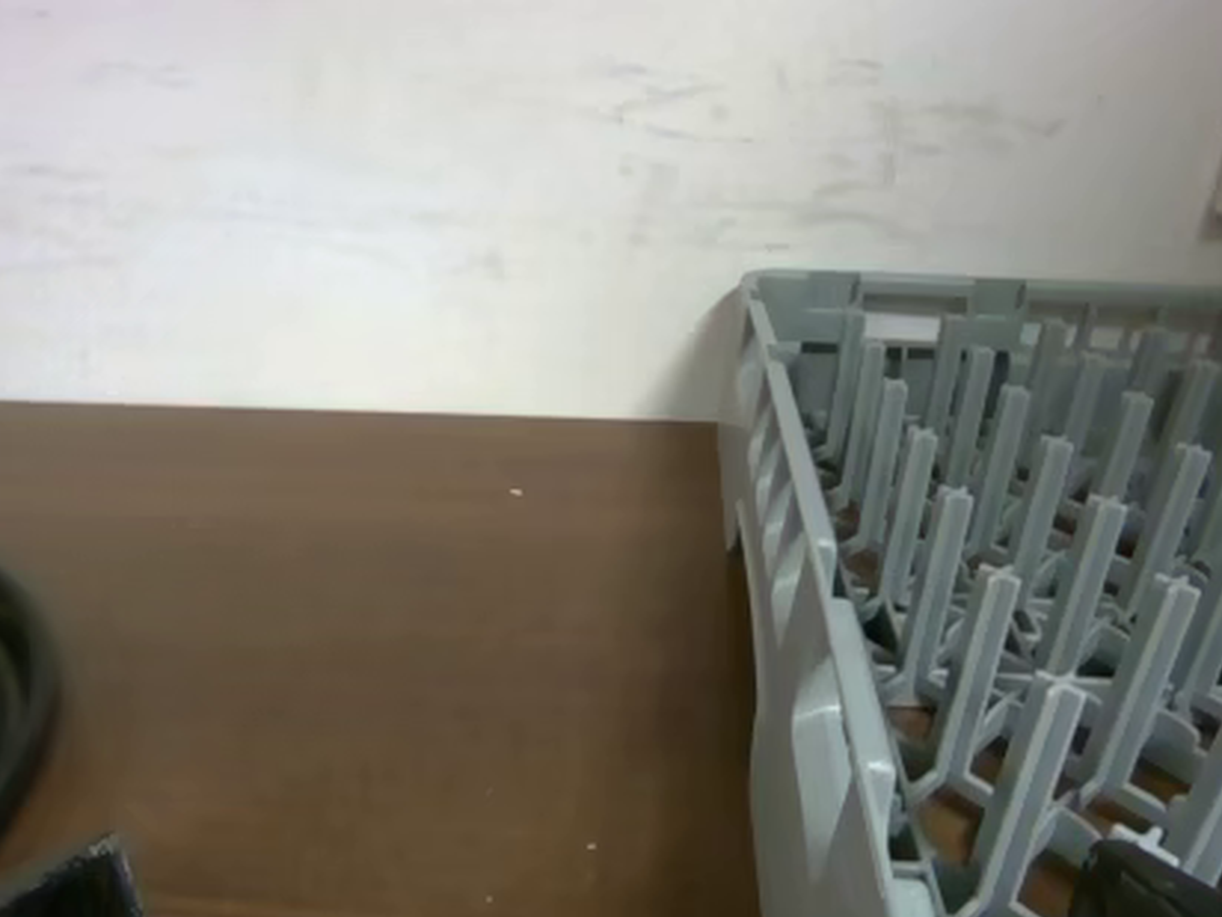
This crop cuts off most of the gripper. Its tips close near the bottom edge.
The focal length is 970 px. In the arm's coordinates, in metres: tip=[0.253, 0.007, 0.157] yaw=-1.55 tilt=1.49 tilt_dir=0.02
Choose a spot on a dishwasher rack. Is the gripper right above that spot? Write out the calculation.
Dishwasher rack: pixel (1149, 636)
Where the gripper would land: below the picture
Offset right in the picture ≈ 0.173 m
Offset up in the picture ≈ 0.174 m
Picture right, in the arm's axes = (cos(yaw), sin(yaw)) = (cos(-1.55), sin(-1.55)) = (0.021, -1.000)
Picture up, in the arm's axes = (-sin(yaw), cos(yaw)) = (1.000, 0.021)
Move = offset right × picture right + offset up × picture up = 0.173 × (0.021, -1.000) + 0.174 × (1.000, 0.021) = (0.178, -0.169) m
Goal = tip + move = (0.253, 0.007) + (0.178, -0.169) = (0.431, -0.162) m
Distance to move = √(0.178² + (-0.169)²) = 0.245 m
Lined up (within 0.02 m)? 0.245 ≥ 0.02, so no
